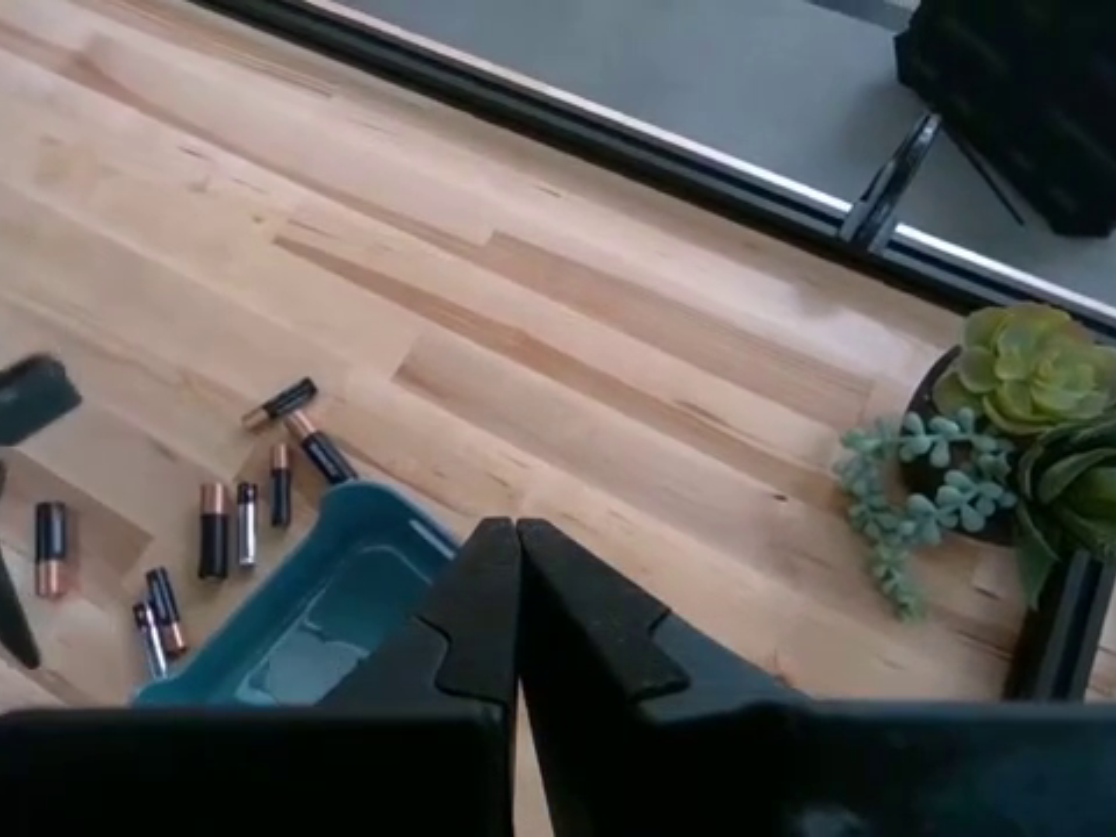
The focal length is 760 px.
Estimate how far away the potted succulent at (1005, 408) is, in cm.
33.0
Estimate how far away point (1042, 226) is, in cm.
140.3
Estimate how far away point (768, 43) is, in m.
1.62
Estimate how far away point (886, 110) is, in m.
1.53
